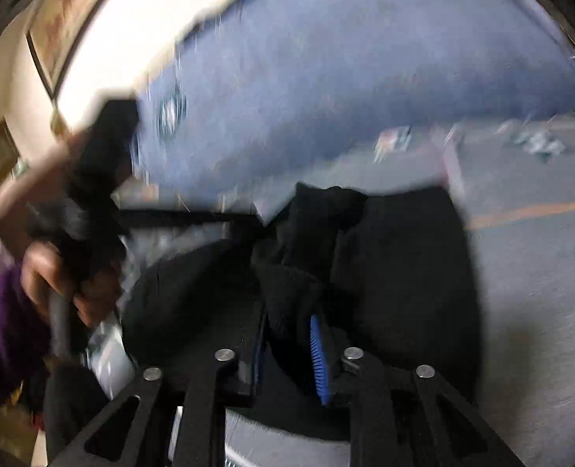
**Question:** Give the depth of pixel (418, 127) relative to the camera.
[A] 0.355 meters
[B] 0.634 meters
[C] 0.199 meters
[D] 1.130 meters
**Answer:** A

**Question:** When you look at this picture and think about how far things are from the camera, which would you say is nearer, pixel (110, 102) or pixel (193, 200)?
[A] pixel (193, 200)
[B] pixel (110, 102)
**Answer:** B

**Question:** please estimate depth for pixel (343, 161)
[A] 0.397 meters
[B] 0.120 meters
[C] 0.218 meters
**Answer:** A

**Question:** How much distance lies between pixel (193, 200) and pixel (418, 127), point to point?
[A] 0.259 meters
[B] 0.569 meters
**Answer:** B

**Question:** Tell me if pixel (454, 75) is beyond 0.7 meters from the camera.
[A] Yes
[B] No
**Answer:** B

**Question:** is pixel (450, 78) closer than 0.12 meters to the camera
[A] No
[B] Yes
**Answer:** A

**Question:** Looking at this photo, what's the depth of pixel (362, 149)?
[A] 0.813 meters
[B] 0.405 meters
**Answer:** B

